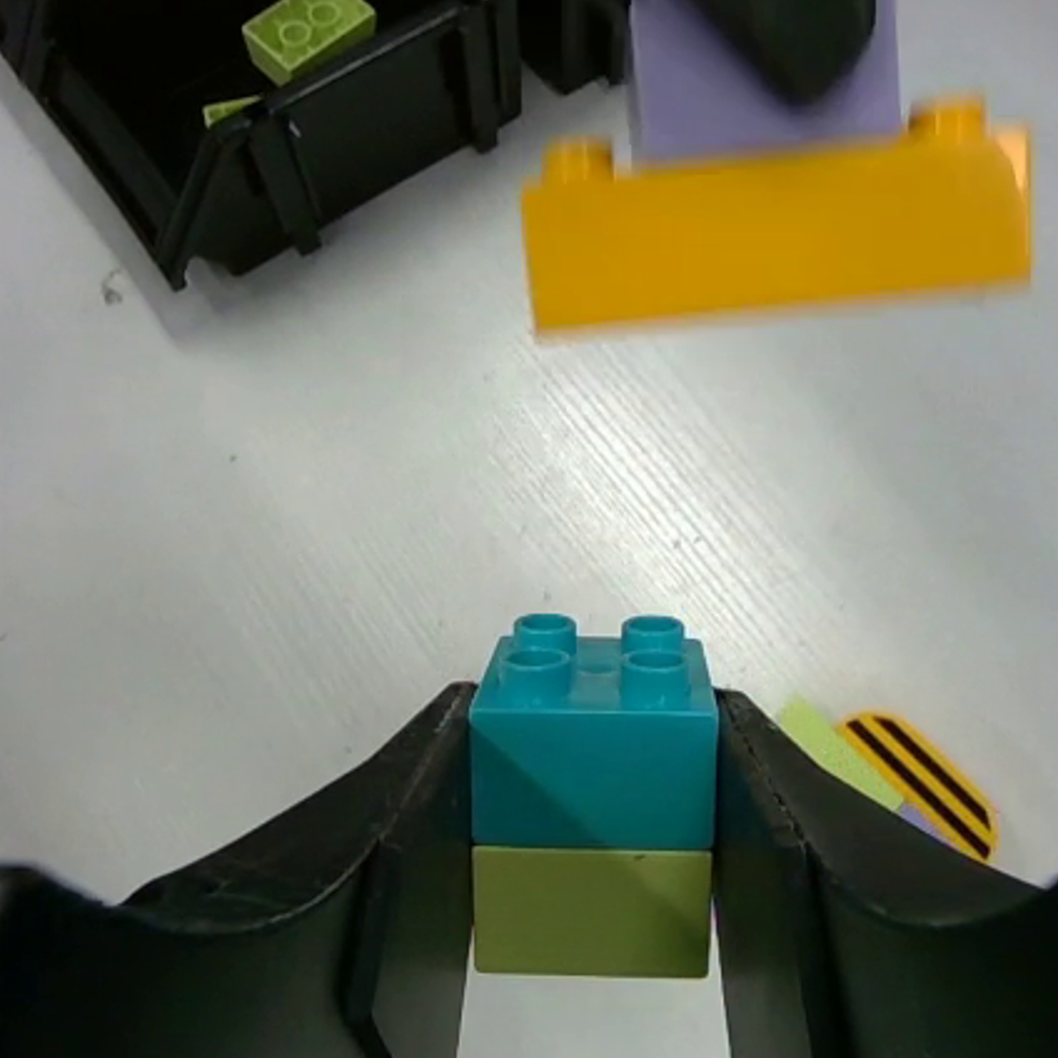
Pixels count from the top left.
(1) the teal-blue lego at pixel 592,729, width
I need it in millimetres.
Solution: It's about 31 millimetres across.
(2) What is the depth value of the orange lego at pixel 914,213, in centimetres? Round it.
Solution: It's 12 centimetres away.
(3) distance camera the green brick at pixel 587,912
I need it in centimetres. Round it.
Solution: It's 13 centimetres away.
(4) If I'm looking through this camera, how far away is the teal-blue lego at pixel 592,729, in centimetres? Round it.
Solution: The depth is 12 centimetres.
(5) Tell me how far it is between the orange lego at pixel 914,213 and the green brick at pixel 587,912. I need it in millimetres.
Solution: That's roughly 99 millimetres.
